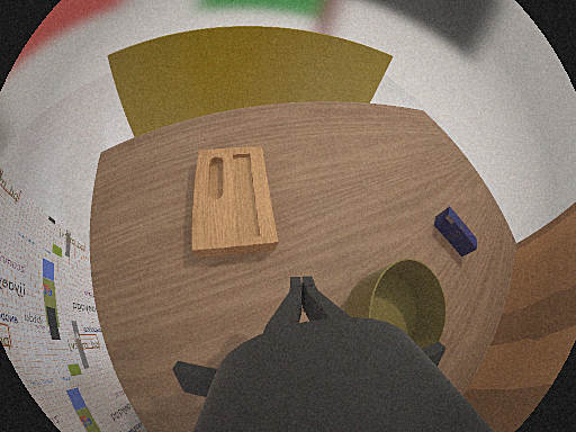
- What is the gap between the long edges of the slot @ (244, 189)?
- 1.0 in
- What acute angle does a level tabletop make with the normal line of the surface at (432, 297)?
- 1 deg
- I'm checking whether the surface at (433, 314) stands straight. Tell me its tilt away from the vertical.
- 1 deg
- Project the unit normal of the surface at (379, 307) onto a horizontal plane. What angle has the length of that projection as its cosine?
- 90 deg
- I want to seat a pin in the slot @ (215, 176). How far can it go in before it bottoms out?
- 0.5 in
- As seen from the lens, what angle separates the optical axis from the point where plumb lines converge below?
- 30 deg
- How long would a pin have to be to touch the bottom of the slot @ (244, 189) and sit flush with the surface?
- 0.3 in
